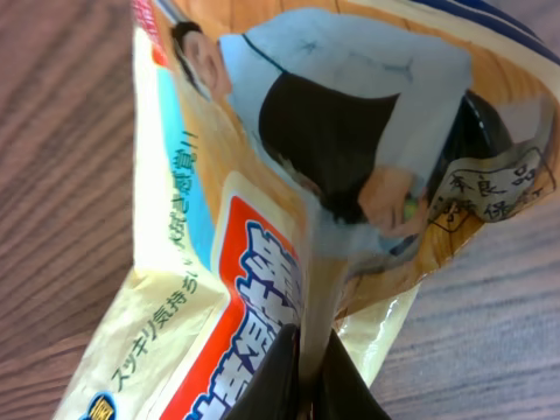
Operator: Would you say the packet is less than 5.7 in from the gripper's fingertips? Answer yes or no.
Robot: yes
